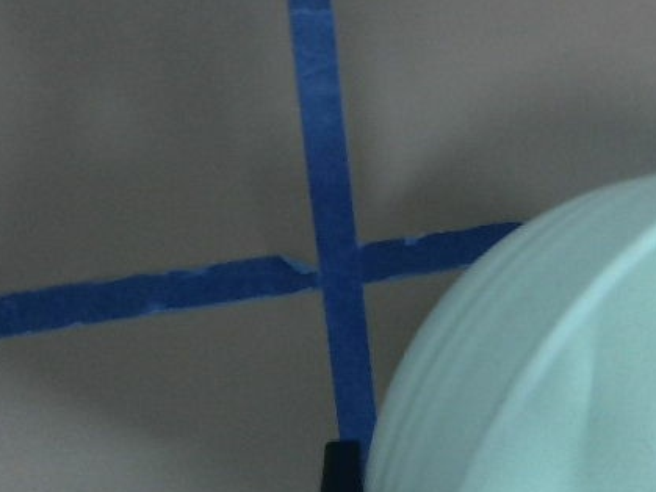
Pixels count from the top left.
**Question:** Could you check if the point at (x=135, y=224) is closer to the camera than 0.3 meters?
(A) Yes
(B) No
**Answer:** (A)

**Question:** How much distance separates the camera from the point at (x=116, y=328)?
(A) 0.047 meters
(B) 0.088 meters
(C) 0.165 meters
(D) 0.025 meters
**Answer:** (C)

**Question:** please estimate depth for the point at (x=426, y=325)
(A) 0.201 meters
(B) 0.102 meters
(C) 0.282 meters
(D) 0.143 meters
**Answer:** (D)

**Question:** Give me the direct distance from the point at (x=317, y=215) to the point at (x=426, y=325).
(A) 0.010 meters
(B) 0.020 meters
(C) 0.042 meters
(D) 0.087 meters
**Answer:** (C)

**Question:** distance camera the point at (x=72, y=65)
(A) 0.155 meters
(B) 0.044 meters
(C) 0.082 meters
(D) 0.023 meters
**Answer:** (A)

